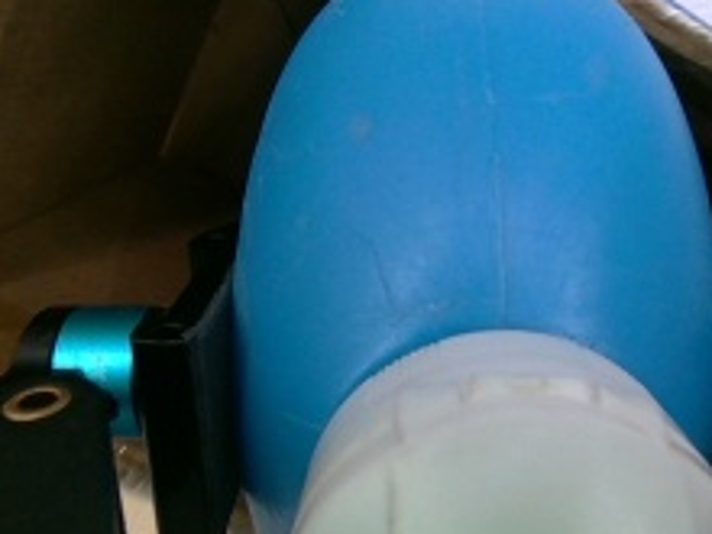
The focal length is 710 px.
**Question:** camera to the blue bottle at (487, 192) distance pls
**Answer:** roughly 7.9 cm

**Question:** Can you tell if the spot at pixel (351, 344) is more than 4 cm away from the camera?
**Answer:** yes

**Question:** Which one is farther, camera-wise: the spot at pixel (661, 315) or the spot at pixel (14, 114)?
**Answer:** the spot at pixel (14, 114)

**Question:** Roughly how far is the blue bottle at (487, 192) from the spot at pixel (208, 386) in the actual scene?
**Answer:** roughly 4.0 cm

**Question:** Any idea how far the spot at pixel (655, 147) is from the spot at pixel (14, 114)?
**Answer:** roughly 11.2 cm

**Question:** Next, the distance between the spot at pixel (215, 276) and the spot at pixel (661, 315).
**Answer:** roughly 5.8 cm

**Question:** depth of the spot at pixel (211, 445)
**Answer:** roughly 8.6 cm

